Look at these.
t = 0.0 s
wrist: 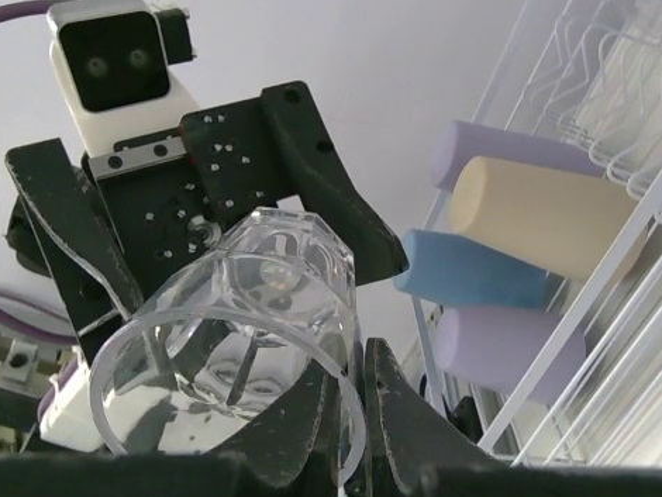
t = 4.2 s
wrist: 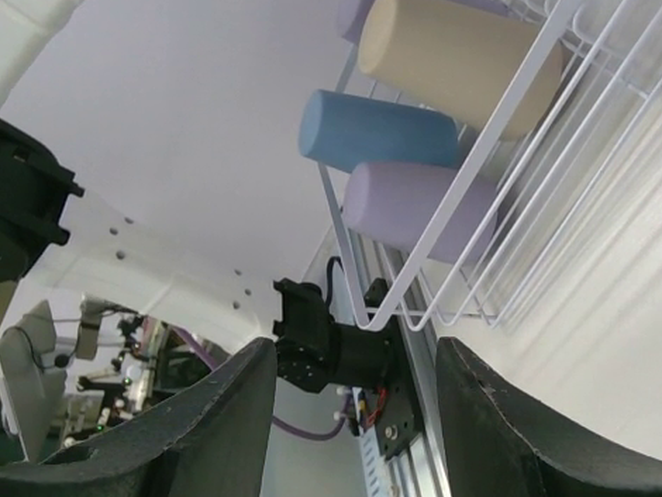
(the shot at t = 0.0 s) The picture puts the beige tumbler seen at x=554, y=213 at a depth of 38.6 cm.
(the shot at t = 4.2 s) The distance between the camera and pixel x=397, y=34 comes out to 36.1 cm.
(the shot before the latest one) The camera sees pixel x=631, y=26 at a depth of 52.7 cm.
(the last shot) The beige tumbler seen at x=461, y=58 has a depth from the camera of 37.2 cm.
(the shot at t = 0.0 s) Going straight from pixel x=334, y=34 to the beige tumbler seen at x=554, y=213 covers 35.2 cm.
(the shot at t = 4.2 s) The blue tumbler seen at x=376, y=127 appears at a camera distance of 47.6 cm.
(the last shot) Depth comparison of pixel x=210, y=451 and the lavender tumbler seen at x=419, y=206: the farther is the lavender tumbler seen at x=419, y=206.
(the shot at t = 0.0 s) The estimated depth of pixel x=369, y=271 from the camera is 20.9 cm.
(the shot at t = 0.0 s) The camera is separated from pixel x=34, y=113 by 68.5 cm.
